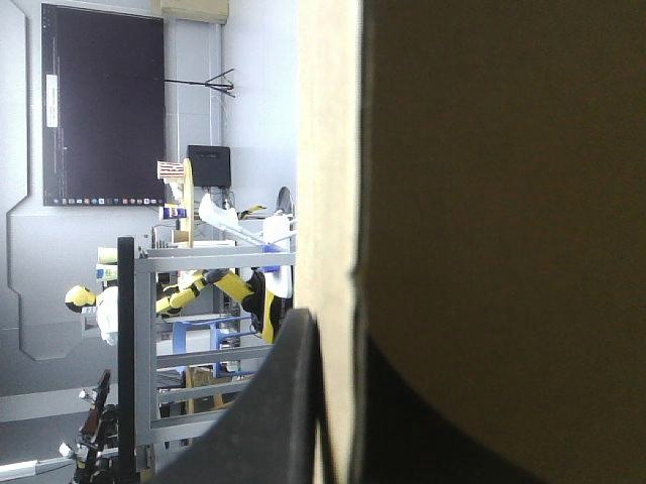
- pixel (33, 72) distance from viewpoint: 3.87 metres
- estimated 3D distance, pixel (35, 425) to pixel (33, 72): 2.63 metres
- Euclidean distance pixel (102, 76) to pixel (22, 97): 0.60 metres
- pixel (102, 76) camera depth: 4.03 metres
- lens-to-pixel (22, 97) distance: 3.85 metres
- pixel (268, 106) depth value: 3.61 metres
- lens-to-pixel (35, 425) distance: 3.63 metres
